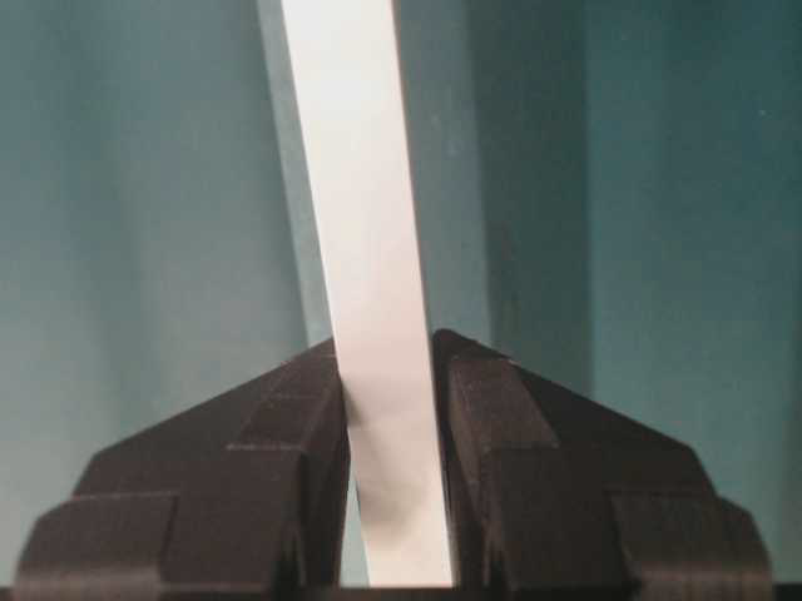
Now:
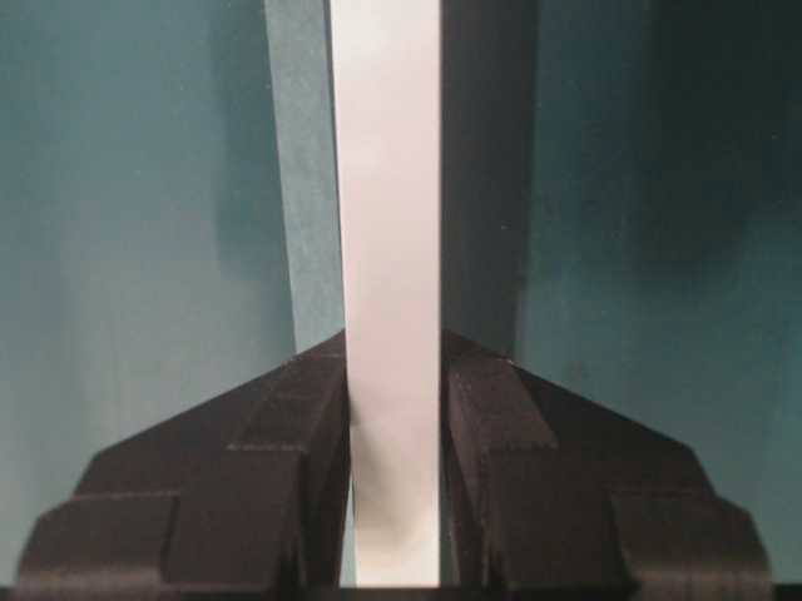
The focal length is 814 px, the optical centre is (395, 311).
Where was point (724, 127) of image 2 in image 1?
out of view
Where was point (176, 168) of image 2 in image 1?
[189, 50]
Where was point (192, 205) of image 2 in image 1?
[202, 78]
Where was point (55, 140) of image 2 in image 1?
[102, 34]
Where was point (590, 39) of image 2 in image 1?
out of view
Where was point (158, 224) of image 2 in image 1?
[178, 94]
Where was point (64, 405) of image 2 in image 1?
[116, 243]
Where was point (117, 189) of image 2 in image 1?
[147, 69]
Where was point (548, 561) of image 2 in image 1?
on the gripper
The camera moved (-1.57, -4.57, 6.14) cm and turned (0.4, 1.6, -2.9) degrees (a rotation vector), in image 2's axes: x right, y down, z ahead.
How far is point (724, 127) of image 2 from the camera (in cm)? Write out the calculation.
Match in image 1: out of view, so can't triangulate
Depth by eye ≈ 15.9 cm
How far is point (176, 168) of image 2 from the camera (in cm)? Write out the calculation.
Match in image 1: (189, 50)
Lens distortion: small
Corrected for the turn = (189, 50) rotated by (-0.4, -1.6, 2.9) degrees = (179, 44)
Shift in y = 44 − 168 = -124 px
Pixels from centre = 44 − 311 = -267 px
Depth = (focal length × move down − pixels from centre × move ahead) / shift = (814 × (-4.57) − (-267) × 6.14) / (-124) = (-3719.98 − (-1639.38)) / (-124) = -2080.6 / (-124) = 16.8 cm
